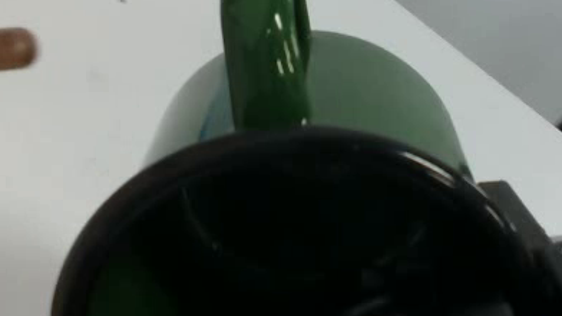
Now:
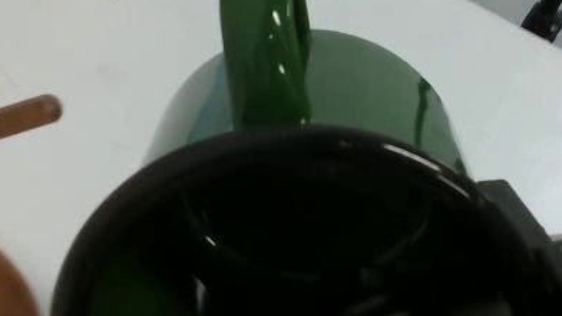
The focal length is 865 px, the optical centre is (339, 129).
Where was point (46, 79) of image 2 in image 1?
[28, 71]
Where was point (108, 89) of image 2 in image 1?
[98, 97]
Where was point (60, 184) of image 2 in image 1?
[16, 193]
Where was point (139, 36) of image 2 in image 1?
[146, 48]
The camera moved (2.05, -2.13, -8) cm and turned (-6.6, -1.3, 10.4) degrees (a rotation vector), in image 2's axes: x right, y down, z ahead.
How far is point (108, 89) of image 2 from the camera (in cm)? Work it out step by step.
In image 1: (98, 97)
Lens distortion: small
With the camera's turn undone = (98, 97) rotated by (6.6, 1.3, -10.4) degrees = (106, 40)
Shift in y = 40 − 89 = -49 px
Pixels from centre = 40 − 129 = -89 px
Depth = (focal length × move down − pixels from centre × move ahead) / shift = (865 × (-2.13) − (-89) × (-8)) / (-49) = (-1842.45 − 712) / (-49) = -2554.45 / (-49) = 52.1 cm
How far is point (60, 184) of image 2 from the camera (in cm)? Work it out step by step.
In image 1: (16, 193)
Lens distortion: small
With the camera's turn undone = (16, 193) rotated by (6.6, 1.3, -10.4) degrees = (47, 148)
Shift in y = 148 − 184 = -36 px
Pixels from centre = 148 − 129 = 19 px
Depth = (focal length × move down − pixels from centre × move ahead) / shift = (865 × (-2.13) − 19 × (-8)) / (-36) = (-1842.45 − (-152)) / (-36) = -1690.45 / (-36) = 47.0 cm
